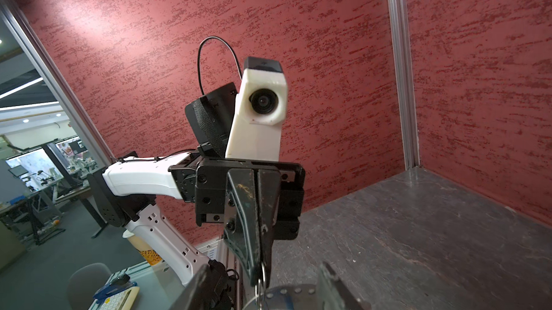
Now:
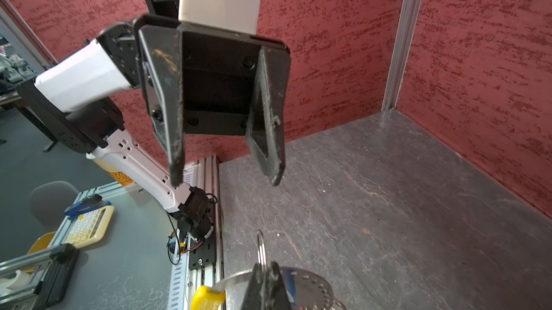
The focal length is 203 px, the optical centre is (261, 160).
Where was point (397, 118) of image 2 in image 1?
[424, 175]
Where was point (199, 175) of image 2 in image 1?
[222, 251]
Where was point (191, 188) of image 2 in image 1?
[210, 261]
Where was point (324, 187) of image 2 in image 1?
[354, 257]
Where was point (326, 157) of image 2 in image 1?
[352, 223]
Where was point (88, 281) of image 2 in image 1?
out of view
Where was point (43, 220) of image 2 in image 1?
[74, 305]
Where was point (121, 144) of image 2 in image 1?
[150, 218]
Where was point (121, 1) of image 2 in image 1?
[165, 109]
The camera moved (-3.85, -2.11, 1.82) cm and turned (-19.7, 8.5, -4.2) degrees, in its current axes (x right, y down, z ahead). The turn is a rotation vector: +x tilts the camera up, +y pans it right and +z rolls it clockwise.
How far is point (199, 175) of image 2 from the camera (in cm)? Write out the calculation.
In image 1: (222, 251)
Lens distortion: small
Without the rotation = (222, 251) rotated by (19.7, -8.5, 4.2) degrees = (190, 174)
Parallax in x = 190 - 199 = -9 px, too small to triangulate
Depth: about 75.2 cm
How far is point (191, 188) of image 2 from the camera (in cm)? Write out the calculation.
In image 1: (210, 261)
Lens distortion: small, but non-square pixels can throw off triangulation
Depth: about 50.6 cm
